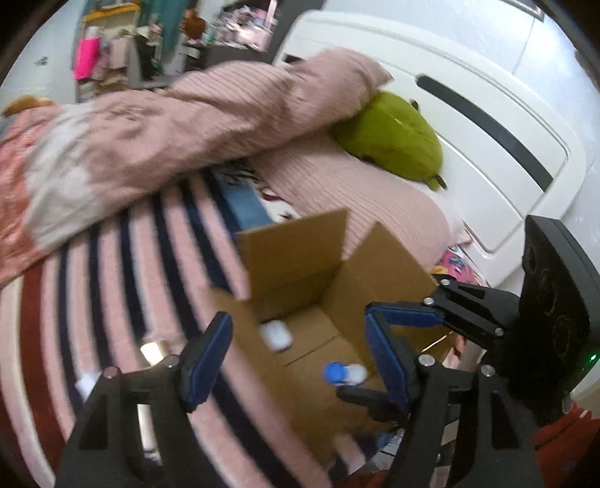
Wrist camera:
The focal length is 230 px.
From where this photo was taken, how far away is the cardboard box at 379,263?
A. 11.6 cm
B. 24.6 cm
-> B
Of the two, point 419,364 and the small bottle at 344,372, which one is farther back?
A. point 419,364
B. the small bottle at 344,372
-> B
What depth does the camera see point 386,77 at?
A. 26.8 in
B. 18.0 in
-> B
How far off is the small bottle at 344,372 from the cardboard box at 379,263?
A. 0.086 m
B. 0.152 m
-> B
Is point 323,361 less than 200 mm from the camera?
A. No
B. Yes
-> A
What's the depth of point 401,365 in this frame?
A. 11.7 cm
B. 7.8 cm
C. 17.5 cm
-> B
